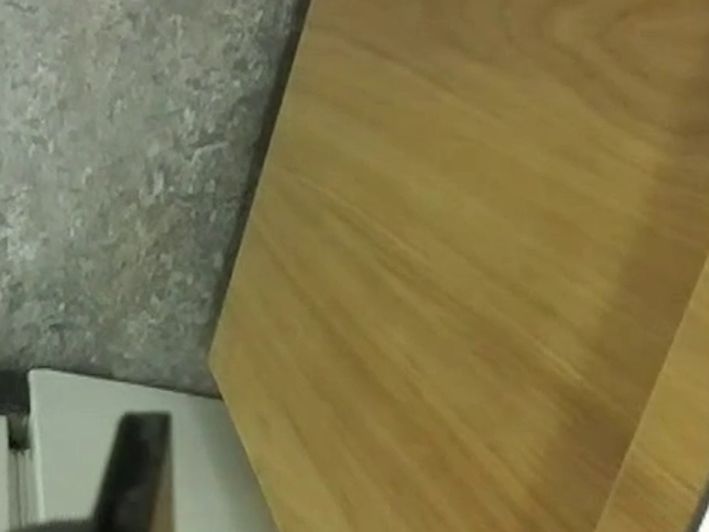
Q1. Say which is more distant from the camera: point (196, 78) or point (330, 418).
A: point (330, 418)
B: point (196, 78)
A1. B: point (196, 78)

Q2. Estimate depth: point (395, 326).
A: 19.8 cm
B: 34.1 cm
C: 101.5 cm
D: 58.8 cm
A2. D: 58.8 cm

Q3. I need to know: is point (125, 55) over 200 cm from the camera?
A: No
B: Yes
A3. A: No

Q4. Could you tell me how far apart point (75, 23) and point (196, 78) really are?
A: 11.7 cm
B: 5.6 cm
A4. A: 11.7 cm

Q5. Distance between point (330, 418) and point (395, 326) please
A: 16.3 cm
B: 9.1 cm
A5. B: 9.1 cm

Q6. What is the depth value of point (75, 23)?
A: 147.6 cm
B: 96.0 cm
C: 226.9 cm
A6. B: 96.0 cm

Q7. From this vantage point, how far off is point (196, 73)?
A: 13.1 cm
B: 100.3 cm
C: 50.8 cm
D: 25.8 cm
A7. B: 100.3 cm

